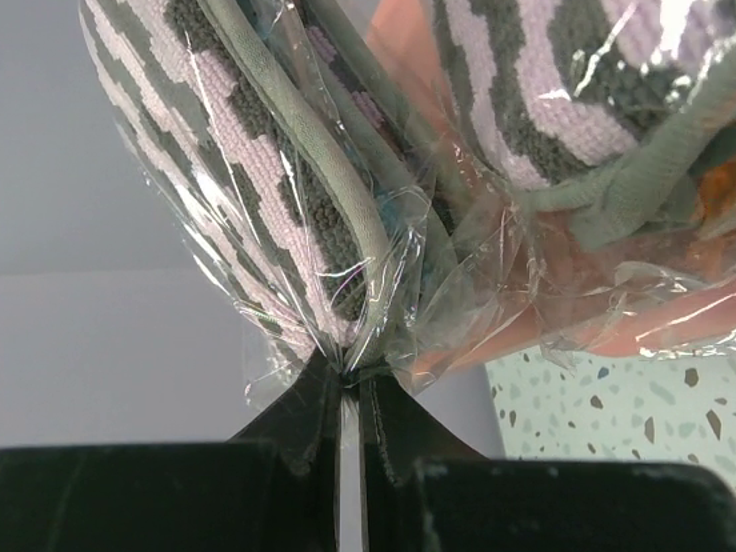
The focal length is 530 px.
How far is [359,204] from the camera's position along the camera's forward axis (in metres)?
0.115

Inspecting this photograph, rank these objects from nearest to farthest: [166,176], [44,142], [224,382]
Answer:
[166,176] → [44,142] → [224,382]

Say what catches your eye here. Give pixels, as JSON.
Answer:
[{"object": "clear wrap", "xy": [319, 324]}]

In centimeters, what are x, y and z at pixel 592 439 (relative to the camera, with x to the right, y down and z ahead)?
(26.9, 19.6, 62.4)

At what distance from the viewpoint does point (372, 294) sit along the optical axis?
119 mm

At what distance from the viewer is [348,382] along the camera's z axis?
0.395ft

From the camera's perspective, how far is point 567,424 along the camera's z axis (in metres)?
0.663

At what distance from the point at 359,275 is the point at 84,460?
8.8 centimetres

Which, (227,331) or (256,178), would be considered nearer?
(256,178)

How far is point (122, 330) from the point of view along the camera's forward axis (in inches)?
28.17

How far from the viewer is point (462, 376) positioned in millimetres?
857

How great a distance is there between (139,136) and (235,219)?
1.54 inches

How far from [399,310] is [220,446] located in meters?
0.090

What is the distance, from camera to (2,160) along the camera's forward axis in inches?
20.72

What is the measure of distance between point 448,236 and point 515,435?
0.707 metres

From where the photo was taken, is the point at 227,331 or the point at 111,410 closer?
the point at 111,410

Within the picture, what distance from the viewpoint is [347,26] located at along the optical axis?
12.5cm

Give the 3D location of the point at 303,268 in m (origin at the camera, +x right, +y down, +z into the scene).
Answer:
(-0.015, -0.002, 0.123)
